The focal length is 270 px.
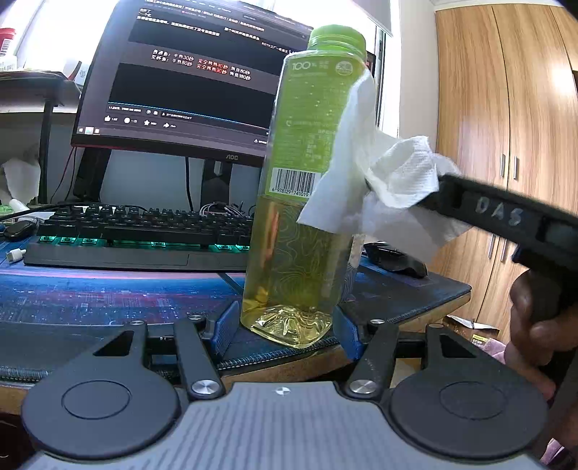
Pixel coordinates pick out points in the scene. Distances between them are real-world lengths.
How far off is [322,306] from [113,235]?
190 millimetres

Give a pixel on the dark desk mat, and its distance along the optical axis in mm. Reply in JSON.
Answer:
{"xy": [108, 297], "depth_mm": 152}

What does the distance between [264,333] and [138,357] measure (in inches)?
3.54

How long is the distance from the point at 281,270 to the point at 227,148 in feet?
1.243

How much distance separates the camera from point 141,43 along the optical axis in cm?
31.4

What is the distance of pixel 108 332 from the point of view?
11.7cm

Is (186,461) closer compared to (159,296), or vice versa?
(186,461)

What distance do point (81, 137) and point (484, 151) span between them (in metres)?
1.428

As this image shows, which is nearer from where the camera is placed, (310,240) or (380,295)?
(310,240)

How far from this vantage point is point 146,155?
48.3 cm

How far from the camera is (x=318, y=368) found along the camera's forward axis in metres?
0.147

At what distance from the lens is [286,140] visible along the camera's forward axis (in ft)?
0.436

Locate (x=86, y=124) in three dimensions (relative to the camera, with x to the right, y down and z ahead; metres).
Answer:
(-0.316, -0.190, 0.313)

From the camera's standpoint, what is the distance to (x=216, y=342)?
0.313 ft

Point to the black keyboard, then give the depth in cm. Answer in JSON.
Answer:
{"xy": [145, 231], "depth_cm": 22.6}

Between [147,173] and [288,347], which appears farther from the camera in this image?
[147,173]

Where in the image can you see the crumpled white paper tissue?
(390, 181)

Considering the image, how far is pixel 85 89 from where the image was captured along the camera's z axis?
29.0 cm

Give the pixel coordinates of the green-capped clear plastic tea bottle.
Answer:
(300, 203)

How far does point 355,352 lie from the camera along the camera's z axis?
0.307 feet

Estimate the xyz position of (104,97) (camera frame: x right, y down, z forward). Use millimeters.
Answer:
(-290, -234, 316)
